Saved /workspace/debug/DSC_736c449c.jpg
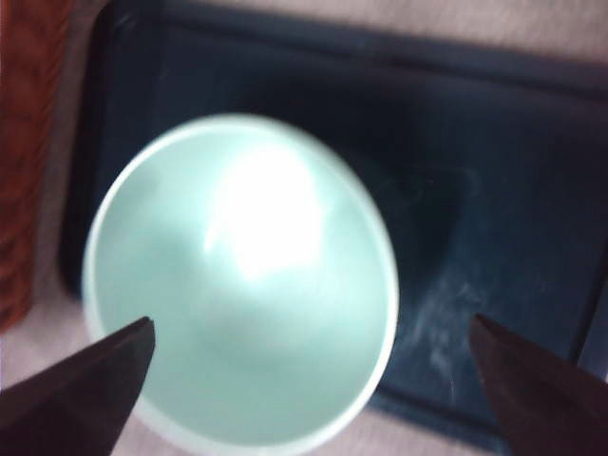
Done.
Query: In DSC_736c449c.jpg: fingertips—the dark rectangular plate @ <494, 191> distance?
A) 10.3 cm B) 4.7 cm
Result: A) 10.3 cm
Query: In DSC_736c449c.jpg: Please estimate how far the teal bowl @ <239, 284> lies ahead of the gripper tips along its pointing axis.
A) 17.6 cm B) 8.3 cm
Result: B) 8.3 cm
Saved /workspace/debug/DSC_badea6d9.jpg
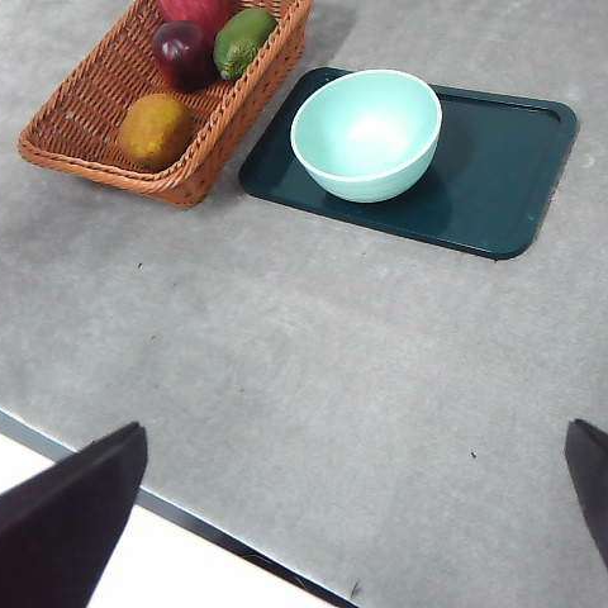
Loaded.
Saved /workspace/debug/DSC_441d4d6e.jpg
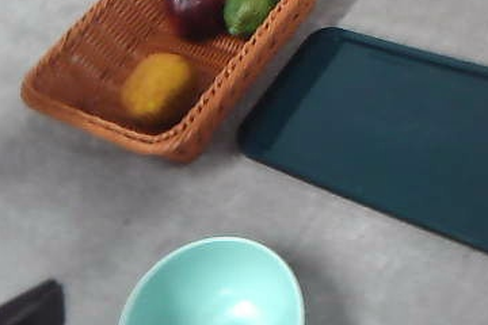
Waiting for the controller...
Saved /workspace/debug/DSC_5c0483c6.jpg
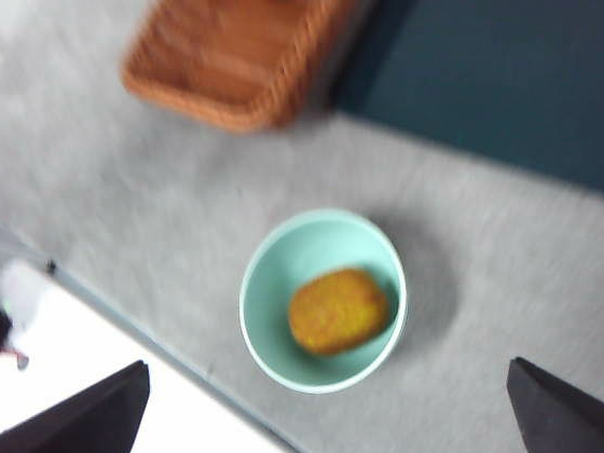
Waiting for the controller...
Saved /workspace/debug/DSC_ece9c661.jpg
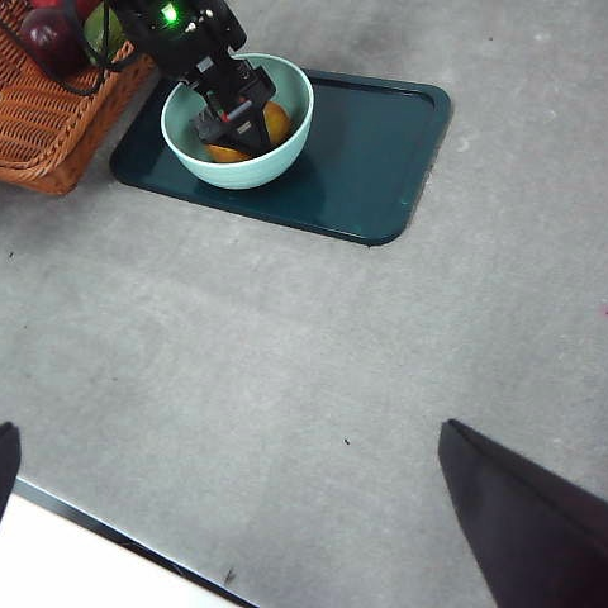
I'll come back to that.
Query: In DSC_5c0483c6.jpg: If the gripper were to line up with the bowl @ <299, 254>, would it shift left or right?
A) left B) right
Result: A) left
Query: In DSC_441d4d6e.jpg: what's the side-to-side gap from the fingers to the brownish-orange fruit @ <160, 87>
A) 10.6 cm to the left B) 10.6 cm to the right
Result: A) 10.6 cm to the left
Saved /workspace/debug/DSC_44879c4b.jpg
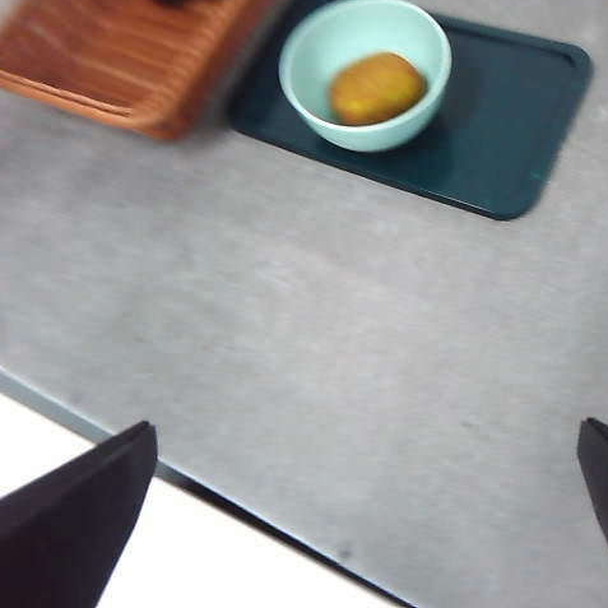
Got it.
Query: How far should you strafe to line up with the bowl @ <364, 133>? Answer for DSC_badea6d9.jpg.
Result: 0.7 cm to the right
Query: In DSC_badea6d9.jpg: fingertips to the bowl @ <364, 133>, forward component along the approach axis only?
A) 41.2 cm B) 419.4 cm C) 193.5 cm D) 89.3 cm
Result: A) 41.2 cm
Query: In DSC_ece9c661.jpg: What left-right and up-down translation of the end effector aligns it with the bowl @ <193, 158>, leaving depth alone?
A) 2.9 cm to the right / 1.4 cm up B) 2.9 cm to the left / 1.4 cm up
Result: B) 2.9 cm to the left / 1.4 cm up
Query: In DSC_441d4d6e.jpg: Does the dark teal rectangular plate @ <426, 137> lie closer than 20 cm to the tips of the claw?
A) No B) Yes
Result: A) No
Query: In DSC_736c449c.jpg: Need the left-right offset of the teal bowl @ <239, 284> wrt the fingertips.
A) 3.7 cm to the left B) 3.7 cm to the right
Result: A) 3.7 cm to the left
